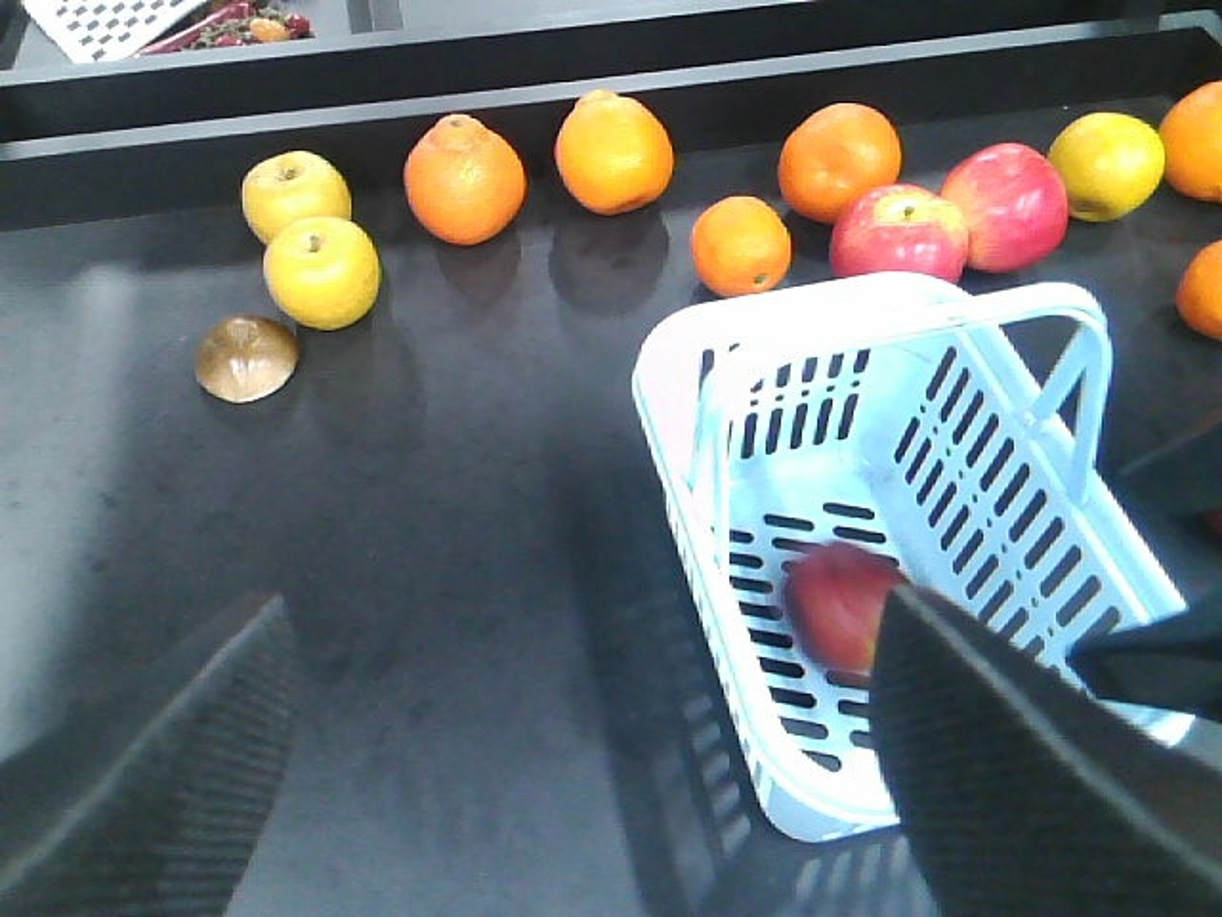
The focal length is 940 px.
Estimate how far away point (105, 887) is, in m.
0.064
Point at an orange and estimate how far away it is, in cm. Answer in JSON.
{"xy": [464, 176], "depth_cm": 71.3}
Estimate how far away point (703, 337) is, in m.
0.509
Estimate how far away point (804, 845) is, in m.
0.490
